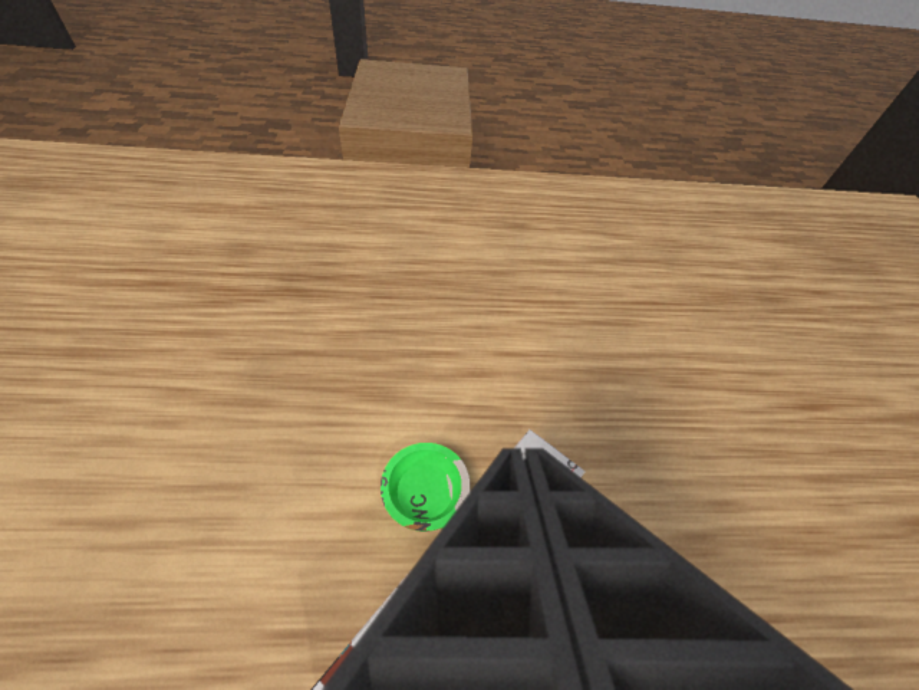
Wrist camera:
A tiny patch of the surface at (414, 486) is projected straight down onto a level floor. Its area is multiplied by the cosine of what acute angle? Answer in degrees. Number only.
0
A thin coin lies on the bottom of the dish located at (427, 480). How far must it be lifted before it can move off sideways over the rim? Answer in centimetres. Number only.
1.1
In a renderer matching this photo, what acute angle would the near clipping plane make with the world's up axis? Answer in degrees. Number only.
52
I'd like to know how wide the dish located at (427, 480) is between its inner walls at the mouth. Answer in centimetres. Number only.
4.3
